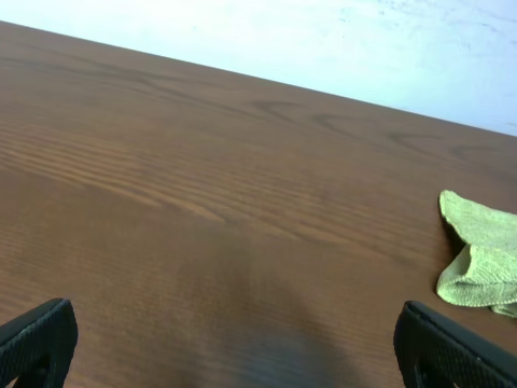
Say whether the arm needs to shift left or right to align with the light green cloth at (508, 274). right
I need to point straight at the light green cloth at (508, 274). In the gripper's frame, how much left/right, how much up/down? right 264 millimeters; down 141 millimeters
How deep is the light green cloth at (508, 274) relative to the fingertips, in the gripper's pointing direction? ~194 millimeters
